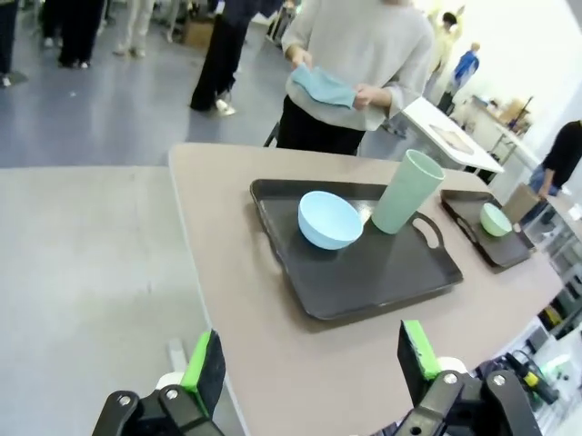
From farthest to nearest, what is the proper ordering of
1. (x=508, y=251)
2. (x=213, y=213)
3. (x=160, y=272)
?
(x=160, y=272), (x=508, y=251), (x=213, y=213)

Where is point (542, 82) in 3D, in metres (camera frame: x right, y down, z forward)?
(3.179, -1.767, 2.896)

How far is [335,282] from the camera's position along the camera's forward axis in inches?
20.66

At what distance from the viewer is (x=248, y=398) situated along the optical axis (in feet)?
1.113

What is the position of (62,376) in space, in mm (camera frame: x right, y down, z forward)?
(-749, 510, 848)

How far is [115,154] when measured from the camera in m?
1.663

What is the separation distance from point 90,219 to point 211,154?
100.7cm

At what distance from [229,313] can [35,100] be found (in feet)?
7.414

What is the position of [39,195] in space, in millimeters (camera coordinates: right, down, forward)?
(-1177, -141, 1272)

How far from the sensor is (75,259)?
1.168m

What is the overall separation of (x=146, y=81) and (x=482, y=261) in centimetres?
267.8

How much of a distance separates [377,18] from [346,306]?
798mm

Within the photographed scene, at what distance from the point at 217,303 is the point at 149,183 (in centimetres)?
142.3

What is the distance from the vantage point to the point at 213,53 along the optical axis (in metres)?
1.985

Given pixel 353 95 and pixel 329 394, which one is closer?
pixel 329 394

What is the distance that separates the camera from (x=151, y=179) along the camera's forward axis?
1.675 meters

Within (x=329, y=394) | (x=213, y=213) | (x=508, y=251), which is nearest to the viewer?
(x=329, y=394)

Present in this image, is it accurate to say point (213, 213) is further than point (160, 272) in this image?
No

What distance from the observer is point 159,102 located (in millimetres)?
2237

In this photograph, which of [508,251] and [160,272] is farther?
[160,272]

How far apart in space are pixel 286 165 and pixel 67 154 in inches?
56.82

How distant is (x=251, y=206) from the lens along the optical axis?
0.591 m

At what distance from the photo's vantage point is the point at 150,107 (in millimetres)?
2133
